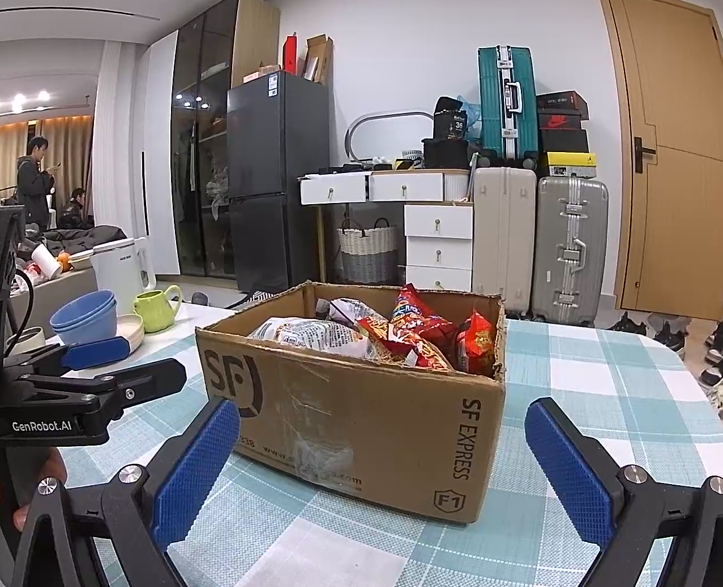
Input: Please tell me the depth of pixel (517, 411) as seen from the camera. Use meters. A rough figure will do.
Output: 0.3 m
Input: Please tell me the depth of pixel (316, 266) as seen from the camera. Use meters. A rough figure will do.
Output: 2.3 m
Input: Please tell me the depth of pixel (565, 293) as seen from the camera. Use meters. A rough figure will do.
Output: 1.4 m
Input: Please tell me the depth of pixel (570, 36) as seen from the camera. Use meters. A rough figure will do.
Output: 1.4 m
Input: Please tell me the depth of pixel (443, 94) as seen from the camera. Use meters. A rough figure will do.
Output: 1.9 m
